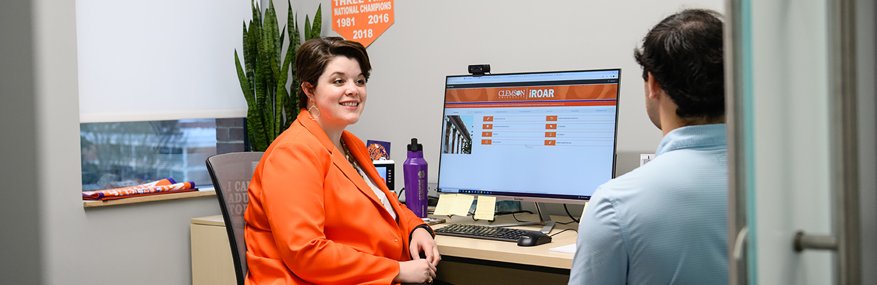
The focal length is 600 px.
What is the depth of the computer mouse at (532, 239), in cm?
173.8
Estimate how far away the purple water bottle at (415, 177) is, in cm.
217.4
